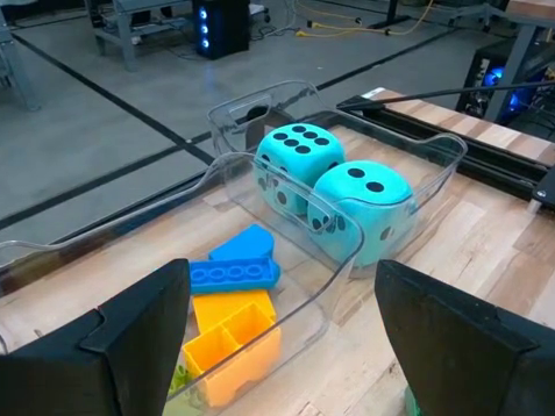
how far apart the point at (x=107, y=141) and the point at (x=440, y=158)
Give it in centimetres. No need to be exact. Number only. 227
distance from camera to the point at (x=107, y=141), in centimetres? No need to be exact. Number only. 236
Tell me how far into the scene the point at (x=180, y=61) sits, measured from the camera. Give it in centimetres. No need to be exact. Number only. 353
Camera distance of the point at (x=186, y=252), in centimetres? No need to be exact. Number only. 41
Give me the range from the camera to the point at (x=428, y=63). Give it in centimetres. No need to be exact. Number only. 355
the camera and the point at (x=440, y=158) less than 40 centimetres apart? nope
